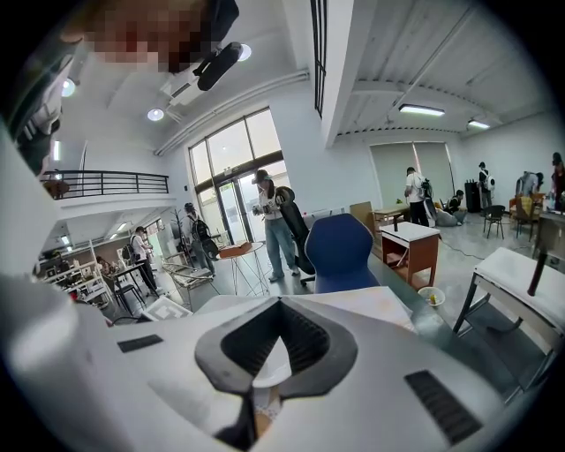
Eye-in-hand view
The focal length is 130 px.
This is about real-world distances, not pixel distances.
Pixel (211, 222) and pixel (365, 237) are 467 centimeters apart.
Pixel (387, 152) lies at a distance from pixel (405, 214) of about 176 centimeters.
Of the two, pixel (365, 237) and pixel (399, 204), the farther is pixel (399, 204).
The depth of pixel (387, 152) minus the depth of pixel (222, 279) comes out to 44 centimeters.
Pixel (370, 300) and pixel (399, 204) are 353 centimeters apart.
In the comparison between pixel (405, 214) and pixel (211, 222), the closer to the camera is pixel (405, 214).
